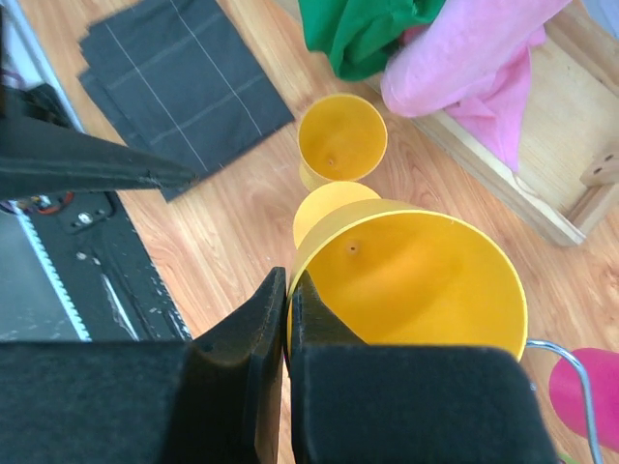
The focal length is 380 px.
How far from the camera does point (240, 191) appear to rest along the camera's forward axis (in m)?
0.510

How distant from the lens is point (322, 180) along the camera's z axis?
0.357m

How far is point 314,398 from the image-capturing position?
30 millimetres

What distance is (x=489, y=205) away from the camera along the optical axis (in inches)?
20.48

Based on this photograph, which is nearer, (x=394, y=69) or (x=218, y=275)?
(x=394, y=69)

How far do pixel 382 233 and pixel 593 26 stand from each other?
1.678 ft

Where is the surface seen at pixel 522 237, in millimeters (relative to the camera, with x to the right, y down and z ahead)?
(301, 11, 520)

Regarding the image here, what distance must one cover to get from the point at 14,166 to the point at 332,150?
37.4 cm

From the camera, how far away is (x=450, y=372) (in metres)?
0.032

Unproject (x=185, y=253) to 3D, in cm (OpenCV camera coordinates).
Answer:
(-16.3, 3.3, 50.5)

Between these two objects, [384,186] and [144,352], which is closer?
[144,352]

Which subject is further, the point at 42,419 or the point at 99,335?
the point at 99,335

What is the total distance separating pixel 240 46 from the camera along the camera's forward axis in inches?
19.68

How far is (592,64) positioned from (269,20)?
448 mm

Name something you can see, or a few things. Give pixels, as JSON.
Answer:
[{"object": "yellow wine glass", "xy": [416, 280]}]

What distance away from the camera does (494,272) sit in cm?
13.9

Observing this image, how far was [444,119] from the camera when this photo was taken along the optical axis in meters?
0.467

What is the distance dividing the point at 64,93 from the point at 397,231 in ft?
1.715
